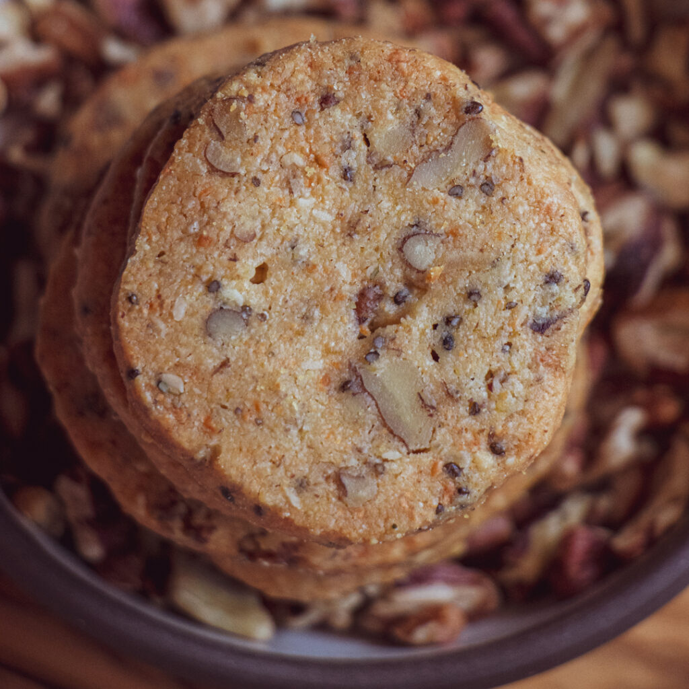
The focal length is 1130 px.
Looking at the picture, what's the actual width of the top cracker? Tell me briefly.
The estimated width of the top cracker is 1.9 in.

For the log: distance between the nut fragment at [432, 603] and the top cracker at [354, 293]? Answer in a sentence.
The Euclidean distance from the nut fragment at [432, 603] to the top cracker at [354, 293] measures 1.9 in.

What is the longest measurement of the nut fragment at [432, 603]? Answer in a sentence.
The physical length of the nut fragment at [432, 603] comes to roughly 0.7 in.

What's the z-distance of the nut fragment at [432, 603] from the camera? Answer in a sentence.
Measured from the camera, the nut fragment at [432, 603] is 5.7 in away.

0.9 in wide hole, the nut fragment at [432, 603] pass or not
yep

